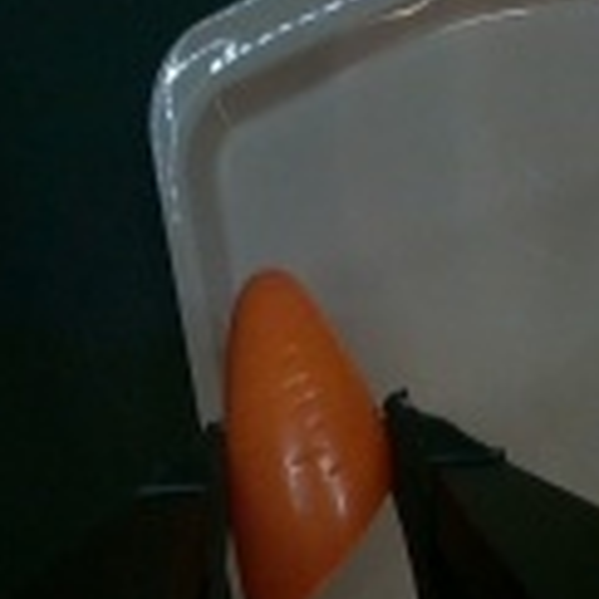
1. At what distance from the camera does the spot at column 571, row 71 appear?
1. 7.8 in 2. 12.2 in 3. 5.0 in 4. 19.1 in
1. 7.8 in
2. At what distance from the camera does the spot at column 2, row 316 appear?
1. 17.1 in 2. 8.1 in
2. 8.1 in
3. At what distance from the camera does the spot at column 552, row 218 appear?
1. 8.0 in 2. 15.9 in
1. 8.0 in
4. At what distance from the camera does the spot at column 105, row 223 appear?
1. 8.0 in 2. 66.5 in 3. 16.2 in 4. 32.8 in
1. 8.0 in
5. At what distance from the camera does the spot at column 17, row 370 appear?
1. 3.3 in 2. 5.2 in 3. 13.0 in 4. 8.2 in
4. 8.2 in
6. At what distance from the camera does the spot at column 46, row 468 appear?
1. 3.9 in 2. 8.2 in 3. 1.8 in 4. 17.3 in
2. 8.2 in
